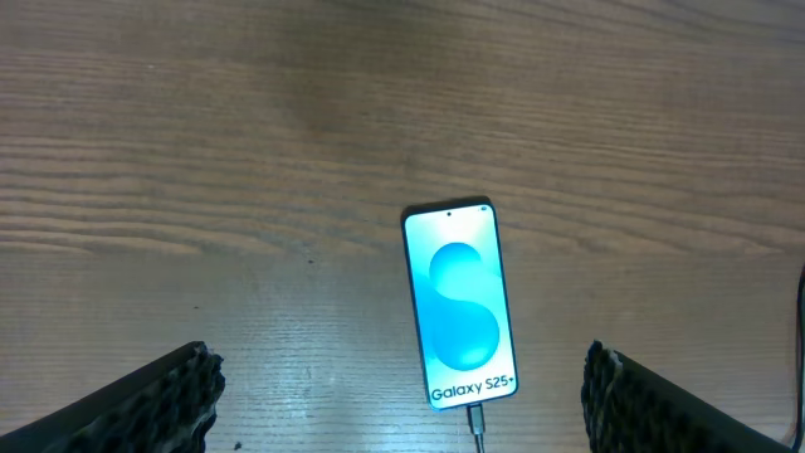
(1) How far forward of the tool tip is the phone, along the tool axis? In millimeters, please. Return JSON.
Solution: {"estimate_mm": 198}
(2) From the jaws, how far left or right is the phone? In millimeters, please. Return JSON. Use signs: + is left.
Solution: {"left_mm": -40}
